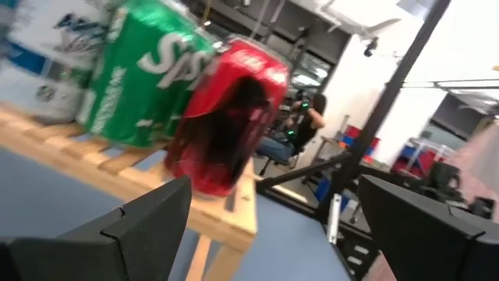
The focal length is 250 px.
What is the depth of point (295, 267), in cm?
49.9
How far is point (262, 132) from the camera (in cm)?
19.9
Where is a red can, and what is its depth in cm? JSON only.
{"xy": [229, 114], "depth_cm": 18.2}
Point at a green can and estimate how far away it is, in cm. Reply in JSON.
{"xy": [137, 88], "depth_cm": 19.5}
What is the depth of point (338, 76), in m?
5.295
